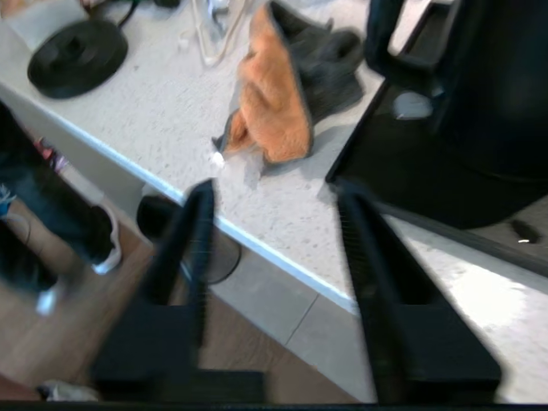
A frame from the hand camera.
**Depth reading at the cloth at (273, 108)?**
12.9 in

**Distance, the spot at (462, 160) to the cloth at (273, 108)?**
6.3 in

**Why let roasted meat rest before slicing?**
Resting helps the meat keep its juices when it is cut.

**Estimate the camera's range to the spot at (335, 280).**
11.4 in

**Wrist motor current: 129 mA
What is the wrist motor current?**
129 mA

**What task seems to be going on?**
Possibly tidying or wiping the counter

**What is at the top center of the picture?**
An orange and grey cloth

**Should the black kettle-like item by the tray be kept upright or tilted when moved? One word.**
Upright

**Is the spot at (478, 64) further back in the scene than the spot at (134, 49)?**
No

